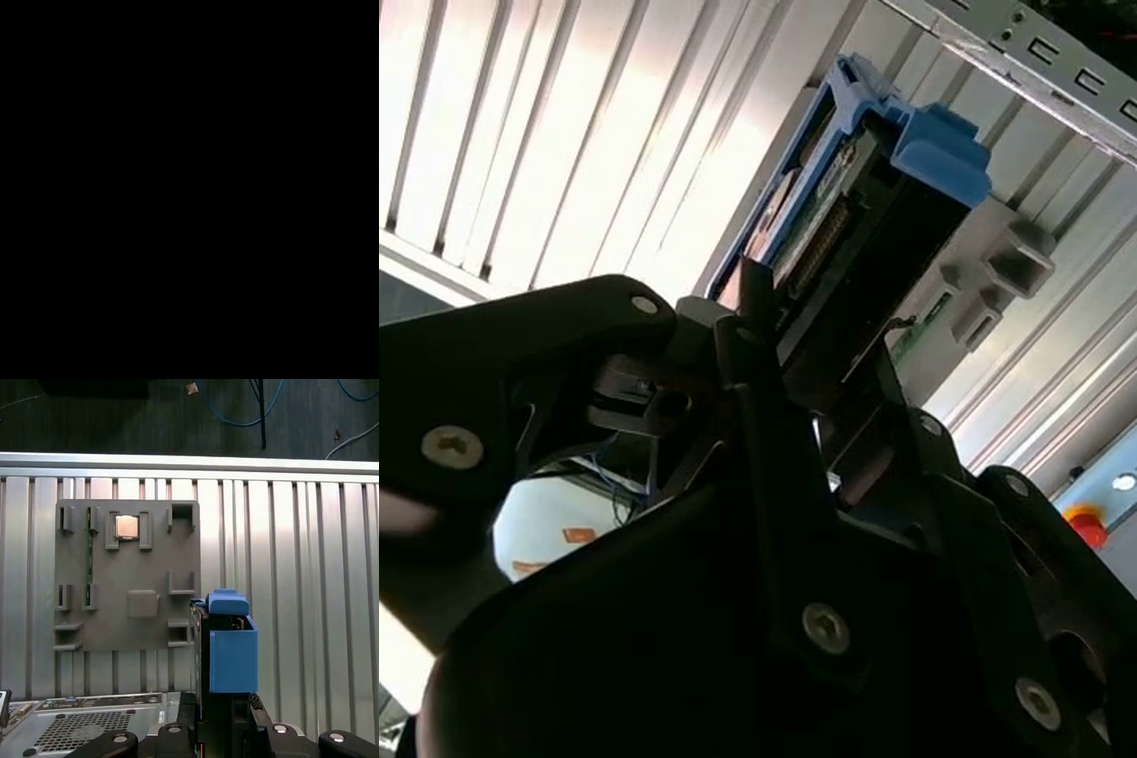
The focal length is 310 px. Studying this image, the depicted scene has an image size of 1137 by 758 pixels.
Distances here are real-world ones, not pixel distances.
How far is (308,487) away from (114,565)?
1.061 feet

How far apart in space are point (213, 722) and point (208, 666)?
0.91 inches

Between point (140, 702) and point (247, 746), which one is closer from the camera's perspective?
point (247, 746)

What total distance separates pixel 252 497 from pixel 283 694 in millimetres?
306

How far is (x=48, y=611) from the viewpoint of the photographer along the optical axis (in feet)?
1.467

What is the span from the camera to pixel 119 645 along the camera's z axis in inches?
17.50

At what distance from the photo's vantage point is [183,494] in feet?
1.555

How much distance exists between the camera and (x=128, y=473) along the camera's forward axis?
47.0cm

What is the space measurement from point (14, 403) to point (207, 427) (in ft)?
2.584

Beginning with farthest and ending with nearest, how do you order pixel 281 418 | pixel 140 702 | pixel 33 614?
pixel 281 418
pixel 33 614
pixel 140 702

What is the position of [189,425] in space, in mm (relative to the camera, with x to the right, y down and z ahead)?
(-1, -604, 1326)

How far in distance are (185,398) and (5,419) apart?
73.7 cm

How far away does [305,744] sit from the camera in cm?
10.0

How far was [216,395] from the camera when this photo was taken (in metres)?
1.348

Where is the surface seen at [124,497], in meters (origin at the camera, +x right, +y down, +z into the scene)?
(-0.096, -0.105, 0.466)

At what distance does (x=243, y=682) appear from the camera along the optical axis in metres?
0.123

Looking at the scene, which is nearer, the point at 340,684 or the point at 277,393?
the point at 340,684

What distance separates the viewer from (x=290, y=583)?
475 mm

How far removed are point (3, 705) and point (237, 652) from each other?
29.7 cm

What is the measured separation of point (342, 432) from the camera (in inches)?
54.68

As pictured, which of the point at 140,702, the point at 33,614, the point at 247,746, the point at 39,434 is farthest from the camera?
the point at 39,434

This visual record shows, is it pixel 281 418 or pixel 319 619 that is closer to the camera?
pixel 319 619

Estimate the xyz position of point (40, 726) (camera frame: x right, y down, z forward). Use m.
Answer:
(-0.161, 0.172, 0.340)
